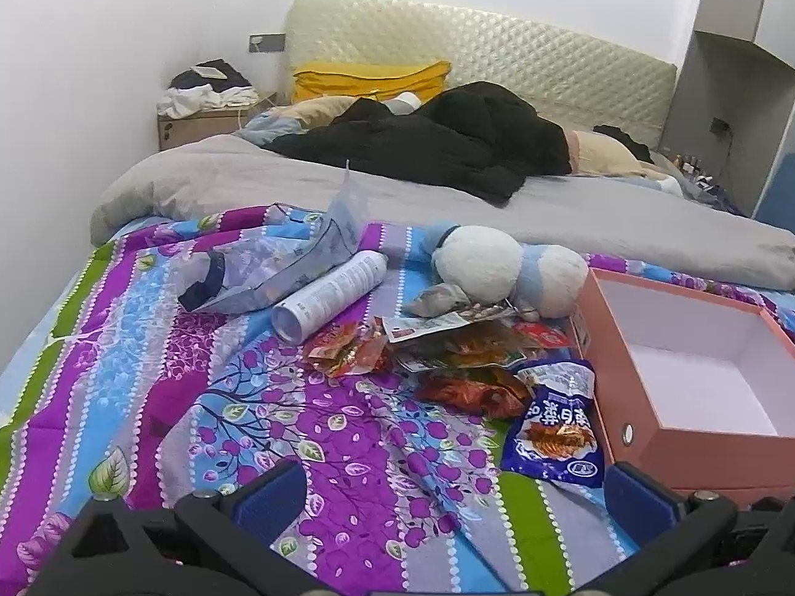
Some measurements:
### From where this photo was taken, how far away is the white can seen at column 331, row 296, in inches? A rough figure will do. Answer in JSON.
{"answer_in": 23}

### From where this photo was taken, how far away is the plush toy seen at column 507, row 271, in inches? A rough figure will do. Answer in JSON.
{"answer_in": 26}

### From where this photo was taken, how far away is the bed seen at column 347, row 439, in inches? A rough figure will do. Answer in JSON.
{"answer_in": 18}

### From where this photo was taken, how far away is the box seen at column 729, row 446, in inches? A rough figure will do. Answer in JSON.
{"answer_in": 16}

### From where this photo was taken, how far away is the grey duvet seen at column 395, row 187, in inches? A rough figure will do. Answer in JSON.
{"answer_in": 34}

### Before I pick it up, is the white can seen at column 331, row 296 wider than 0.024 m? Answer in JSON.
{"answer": true}

